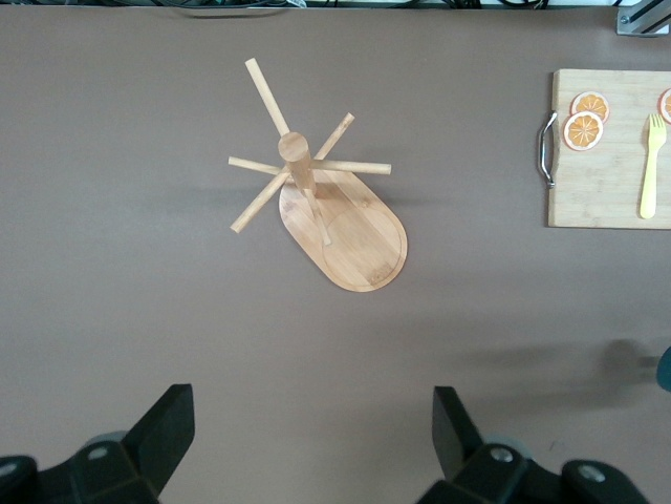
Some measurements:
What's the distance from my viewpoint to the surface at (233, 341)?

approximately 623 millimetres

Length of the straight line joining the surface at (438, 39) and the surface at (557, 243)?

approximately 364 millimetres

what is distance of the surface at (557, 243) to the camera

approximately 634 millimetres

Using depth, how far is the surface at (302, 54) from the surface at (41, 272)?

approximately 513 millimetres

Say whether the surface at (302, 54) is located less than 850 millimetres from the camera that shot this. True or false?

true

